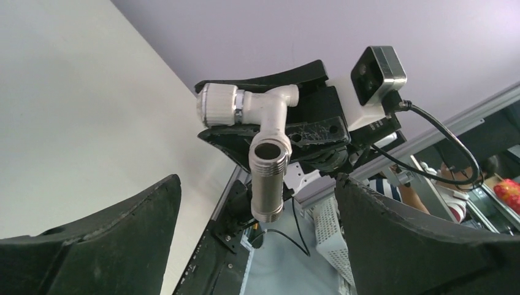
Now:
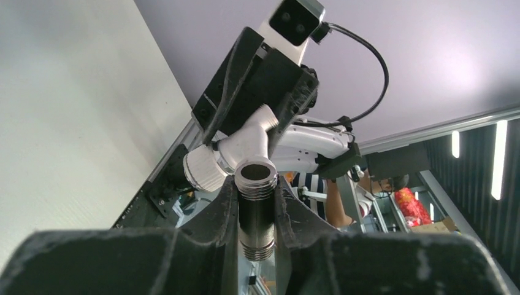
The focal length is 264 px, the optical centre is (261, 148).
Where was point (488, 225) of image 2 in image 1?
out of view
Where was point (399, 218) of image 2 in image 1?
[512, 217]
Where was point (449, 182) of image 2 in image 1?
out of view
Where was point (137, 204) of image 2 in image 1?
[205, 243]
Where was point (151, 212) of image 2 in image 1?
[220, 249]
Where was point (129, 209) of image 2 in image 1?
[199, 249]
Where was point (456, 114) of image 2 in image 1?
out of view
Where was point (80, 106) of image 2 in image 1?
[141, 164]
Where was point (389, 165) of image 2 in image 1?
[467, 149]
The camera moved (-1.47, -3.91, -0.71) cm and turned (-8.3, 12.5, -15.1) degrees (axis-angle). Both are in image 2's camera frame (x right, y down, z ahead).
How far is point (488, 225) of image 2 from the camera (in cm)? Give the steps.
Same point in image 1: out of view, so can't triangulate
Depth by eye ≈ 351.7 cm
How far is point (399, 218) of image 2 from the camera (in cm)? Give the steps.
Same point in image 1: (512, 217)
Lens distortion: small
Without the rotation = (512, 217) rotated by (8.3, -12.5, 15.1) degrees = (398, 215)
Parallax in y = 215 - 218 = -3 px, too small to triangulate
Depth by eye ≈ 410.8 cm
